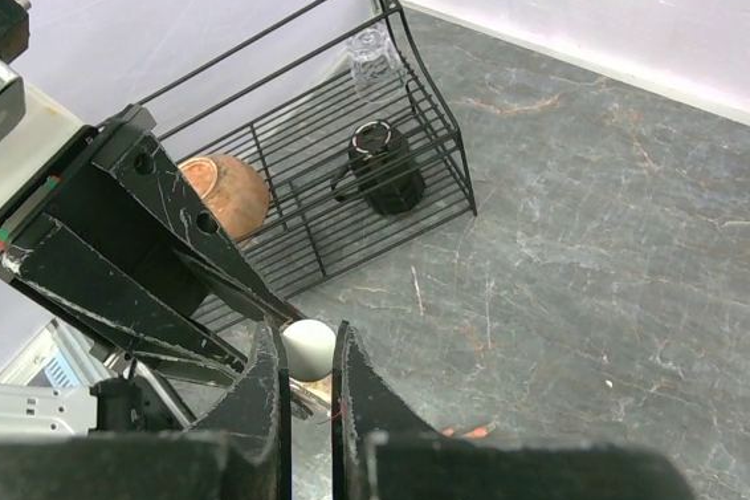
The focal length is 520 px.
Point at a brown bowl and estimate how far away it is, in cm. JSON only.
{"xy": [227, 192], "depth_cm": 56.5}
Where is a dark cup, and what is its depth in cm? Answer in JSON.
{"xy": [380, 162], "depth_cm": 62.6}
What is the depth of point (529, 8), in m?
0.739
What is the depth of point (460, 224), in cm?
67.0
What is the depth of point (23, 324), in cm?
81.3
